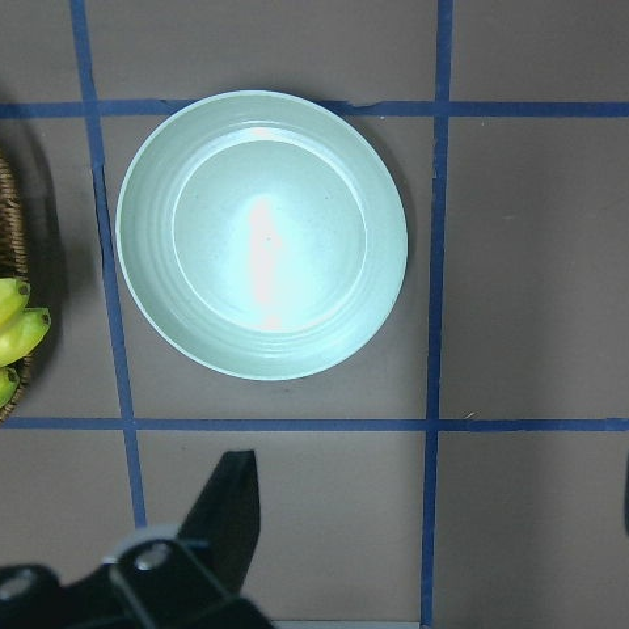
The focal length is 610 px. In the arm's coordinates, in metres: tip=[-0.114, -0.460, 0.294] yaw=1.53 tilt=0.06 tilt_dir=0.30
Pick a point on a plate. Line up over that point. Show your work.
Plate: at (262, 228)
Where the gripper would land: (413, 258)
Error right in the picture ~ -0.106 m
Error up in the picture ~ 0.025 m
Picture right, in the arm's axes = (cos(yaw), sin(yaw)) = (cos(1.53), sin(1.53)) = (0.041, 0.999)
Picture up, in the arm's axes = (-sin(yaw), cos(yaw)) = (-0.999, 0.041)
Move = error right * picture right + error up * picture up = -0.106 * (0.041, 0.999) + 0.025 * (-0.999, 0.041) = (-0.029, -0.105) m
New position = tip + move = (-0.114, -0.460) + (-0.029, -0.105) = (-0.143, -0.565) m
Distance to move = sqrt((-0.029)**2 + (-0.105)**2) = 0.109 m
Lined up to begin with (within 0.02 m)? 0.109 >= 0.02, so no
